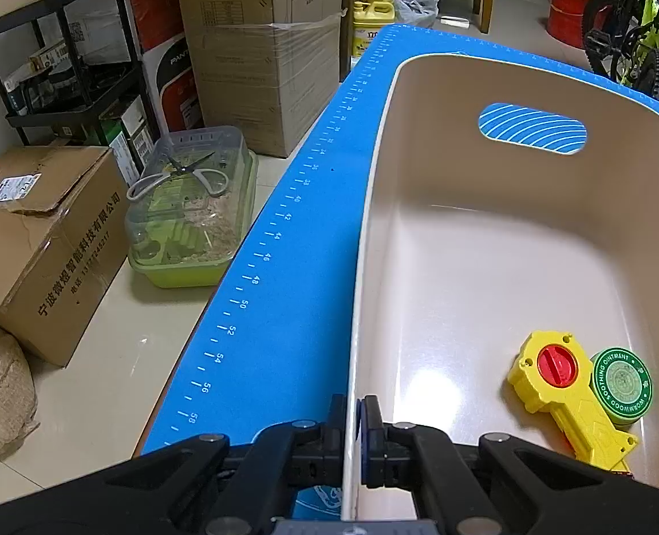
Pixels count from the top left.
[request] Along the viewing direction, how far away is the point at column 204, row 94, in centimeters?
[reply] 99.1
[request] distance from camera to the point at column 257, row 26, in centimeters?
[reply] 79.9
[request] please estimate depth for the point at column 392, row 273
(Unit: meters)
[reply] 0.271
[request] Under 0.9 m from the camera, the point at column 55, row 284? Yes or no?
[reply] Yes
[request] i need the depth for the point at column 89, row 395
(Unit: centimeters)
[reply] 69.4
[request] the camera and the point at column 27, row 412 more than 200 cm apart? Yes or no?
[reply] No
